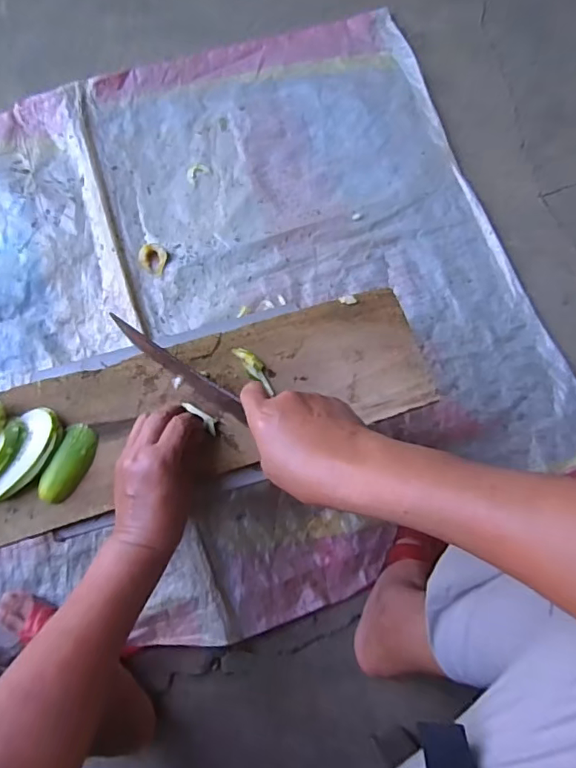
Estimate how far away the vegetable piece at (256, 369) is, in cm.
53.8
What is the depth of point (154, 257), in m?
0.807
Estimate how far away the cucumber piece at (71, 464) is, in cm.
51.2
